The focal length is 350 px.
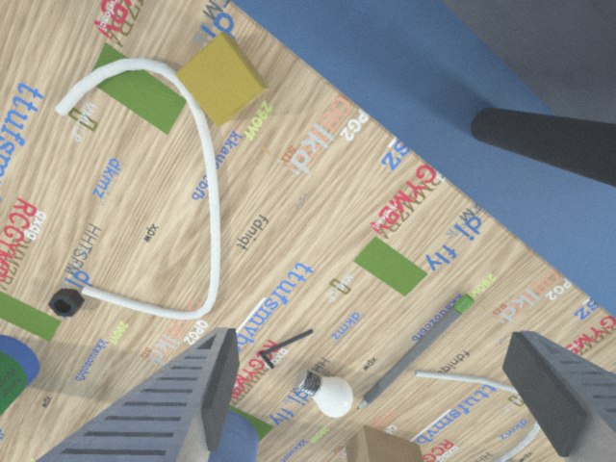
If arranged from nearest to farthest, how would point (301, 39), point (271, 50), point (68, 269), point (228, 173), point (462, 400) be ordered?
point (271, 50), point (228, 173), point (68, 269), point (462, 400), point (301, 39)

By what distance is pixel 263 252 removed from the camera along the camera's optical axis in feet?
0.85

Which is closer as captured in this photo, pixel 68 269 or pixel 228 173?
pixel 228 173

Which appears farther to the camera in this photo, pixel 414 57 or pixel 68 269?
pixel 414 57

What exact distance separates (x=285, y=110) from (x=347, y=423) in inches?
11.42

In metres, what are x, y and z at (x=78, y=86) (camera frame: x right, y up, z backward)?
(-0.138, 0.087, -0.208)

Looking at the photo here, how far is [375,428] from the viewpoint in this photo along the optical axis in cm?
33.7

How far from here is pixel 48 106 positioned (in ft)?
0.72

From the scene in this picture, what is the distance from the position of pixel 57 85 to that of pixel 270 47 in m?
0.13

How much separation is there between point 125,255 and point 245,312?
101 millimetres

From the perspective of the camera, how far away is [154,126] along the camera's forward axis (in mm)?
223

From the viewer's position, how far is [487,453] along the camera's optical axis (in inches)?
13.88

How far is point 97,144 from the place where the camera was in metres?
0.23

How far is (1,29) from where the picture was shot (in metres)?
0.20

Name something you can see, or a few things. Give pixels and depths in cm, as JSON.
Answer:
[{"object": "pen", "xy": [418, 348], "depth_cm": 28.8}, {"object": "cube", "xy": [222, 79], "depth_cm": 18.2}, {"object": "hex key", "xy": [282, 345], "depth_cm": 29.0}, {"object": "bulb", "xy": [326, 392], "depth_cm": 28.5}, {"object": "nut", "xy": [63, 305], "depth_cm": 27.3}]

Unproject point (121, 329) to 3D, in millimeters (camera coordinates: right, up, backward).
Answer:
(-155, -82, -287)

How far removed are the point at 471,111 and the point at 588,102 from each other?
244mm

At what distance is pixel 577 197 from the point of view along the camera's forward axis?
39.77 inches
